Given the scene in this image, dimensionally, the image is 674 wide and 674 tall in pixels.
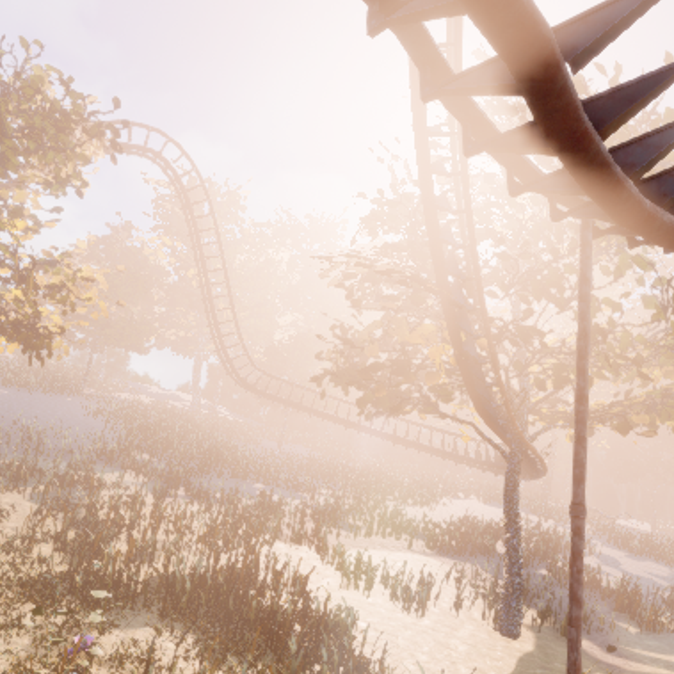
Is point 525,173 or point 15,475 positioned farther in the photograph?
point 15,475

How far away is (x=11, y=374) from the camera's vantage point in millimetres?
47216

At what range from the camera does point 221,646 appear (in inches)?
565

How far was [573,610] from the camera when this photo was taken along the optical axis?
634cm

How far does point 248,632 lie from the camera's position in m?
15.1

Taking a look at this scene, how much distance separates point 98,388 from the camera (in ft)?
201

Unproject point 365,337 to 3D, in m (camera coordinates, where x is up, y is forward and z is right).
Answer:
(-0.08, 18.84, 1.00)

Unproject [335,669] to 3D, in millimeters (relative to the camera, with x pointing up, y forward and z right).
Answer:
(-8008, 13163, -14)

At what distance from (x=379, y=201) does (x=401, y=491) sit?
2855 centimetres

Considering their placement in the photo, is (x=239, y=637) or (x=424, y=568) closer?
(x=239, y=637)

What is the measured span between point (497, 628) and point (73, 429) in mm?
28121

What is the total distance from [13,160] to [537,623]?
24510 mm

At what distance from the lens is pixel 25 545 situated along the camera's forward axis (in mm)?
18327

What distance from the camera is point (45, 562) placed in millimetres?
16885

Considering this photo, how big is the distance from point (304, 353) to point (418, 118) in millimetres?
40224

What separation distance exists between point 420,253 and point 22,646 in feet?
49.9

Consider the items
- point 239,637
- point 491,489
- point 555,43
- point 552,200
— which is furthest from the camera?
point 491,489

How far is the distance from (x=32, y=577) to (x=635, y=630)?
22.1 m

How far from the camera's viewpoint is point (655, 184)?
20.3 feet

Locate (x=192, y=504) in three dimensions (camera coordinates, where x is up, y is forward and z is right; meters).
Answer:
(-7.88, 26.44, -6.62)

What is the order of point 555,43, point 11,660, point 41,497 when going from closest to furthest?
point 555,43 → point 11,660 → point 41,497

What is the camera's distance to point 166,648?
45.4ft

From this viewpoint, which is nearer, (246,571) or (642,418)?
(246,571)
